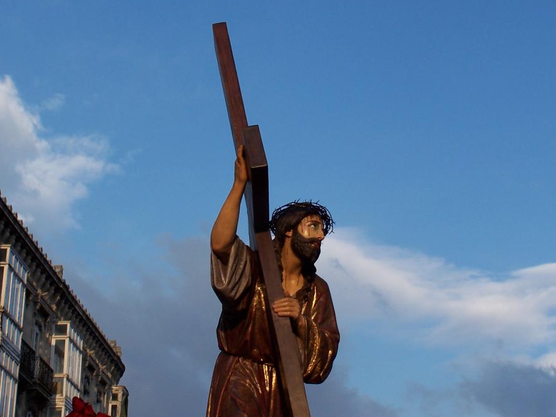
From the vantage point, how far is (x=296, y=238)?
220 inches

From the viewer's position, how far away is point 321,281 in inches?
229

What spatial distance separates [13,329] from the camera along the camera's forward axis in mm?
28716

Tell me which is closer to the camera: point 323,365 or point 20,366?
point 323,365

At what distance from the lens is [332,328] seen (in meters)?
5.55

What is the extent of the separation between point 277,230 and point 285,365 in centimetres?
104

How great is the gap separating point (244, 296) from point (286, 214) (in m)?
0.63

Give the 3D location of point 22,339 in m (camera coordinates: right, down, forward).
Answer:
(-8.59, 4.40, 30.07)

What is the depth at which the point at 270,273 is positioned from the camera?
5.33 m

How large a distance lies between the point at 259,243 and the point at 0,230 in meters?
25.1

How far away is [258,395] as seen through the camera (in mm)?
5327

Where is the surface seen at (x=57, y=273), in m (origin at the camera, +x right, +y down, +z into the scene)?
(-8.57, 2.54, 34.74)

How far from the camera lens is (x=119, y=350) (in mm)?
45439

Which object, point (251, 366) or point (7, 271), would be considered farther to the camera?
point (7, 271)

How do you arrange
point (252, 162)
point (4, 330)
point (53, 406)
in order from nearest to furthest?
point (252, 162) → point (4, 330) → point (53, 406)

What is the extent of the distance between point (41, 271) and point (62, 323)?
346 centimetres

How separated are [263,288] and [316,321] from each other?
397 millimetres

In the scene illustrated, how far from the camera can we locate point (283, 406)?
5.32 metres

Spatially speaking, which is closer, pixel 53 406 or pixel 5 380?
pixel 5 380

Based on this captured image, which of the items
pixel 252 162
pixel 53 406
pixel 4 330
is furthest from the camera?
pixel 53 406

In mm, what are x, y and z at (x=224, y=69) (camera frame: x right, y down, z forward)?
(-343, -898, 5772)

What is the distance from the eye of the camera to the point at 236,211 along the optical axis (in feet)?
17.3

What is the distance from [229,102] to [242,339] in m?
1.49
